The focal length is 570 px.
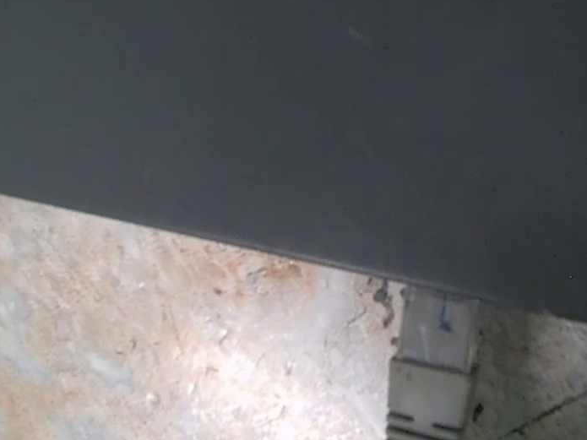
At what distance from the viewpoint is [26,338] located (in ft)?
0.481

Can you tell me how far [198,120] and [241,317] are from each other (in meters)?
0.044

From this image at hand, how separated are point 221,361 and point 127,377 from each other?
0.080 feet

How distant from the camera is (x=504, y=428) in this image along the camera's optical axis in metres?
0.097

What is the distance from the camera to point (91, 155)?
101 millimetres

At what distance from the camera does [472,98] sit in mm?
76

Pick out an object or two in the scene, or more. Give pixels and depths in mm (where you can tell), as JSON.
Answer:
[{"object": "counter", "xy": [19, 426], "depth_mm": 149}, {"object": "flat matte-black switch", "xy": [351, 33], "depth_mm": 82}, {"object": "white ribbed plug", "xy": [436, 355]}]

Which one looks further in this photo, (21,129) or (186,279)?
(186,279)

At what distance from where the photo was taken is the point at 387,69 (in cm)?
8.0

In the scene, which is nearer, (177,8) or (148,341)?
(177,8)

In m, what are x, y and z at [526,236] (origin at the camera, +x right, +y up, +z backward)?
(0.032, -0.002, -0.074)

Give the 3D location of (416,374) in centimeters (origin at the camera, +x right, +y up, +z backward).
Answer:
(1.9, -2.2, -8.3)

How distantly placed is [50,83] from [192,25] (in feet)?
0.088

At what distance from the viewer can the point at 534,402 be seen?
0.094m

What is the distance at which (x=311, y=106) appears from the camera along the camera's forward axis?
3.33 inches

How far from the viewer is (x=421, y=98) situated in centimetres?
7.9

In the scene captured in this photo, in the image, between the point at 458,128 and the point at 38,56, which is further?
the point at 38,56
